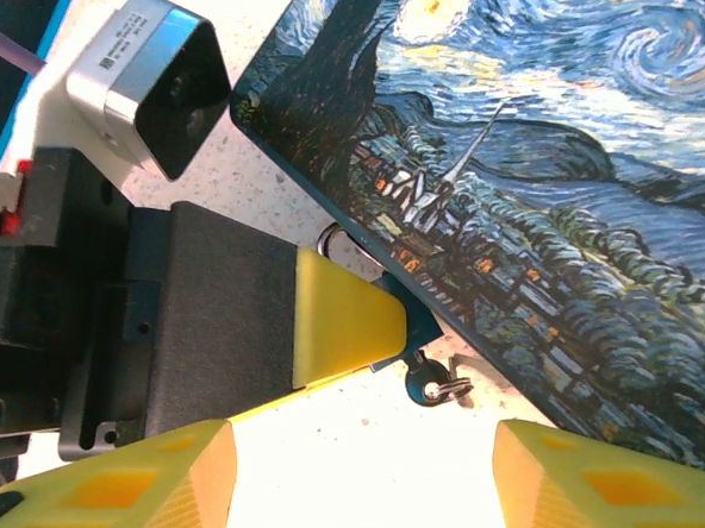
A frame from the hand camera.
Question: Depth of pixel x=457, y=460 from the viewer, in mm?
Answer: 163

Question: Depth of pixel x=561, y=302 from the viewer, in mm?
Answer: 88

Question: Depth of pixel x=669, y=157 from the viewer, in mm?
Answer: 84

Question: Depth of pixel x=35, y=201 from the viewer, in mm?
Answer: 98

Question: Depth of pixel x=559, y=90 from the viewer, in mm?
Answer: 99

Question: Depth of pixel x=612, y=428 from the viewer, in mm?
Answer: 79

